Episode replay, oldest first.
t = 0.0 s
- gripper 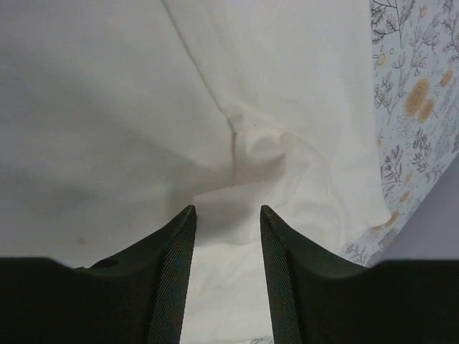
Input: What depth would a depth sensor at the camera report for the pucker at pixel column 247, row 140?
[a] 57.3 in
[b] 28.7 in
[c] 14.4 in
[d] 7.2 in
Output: d
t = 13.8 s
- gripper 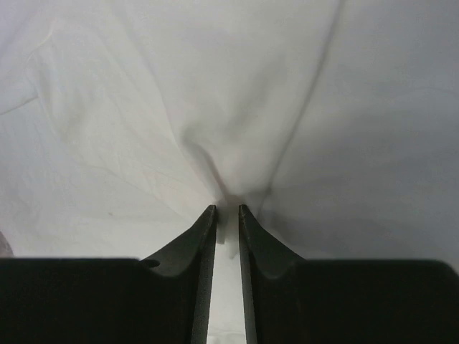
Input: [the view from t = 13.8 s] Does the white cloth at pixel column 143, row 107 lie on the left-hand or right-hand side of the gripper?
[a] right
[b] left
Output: b
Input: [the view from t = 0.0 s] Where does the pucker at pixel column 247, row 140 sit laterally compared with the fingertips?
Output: Right by 0.5 in
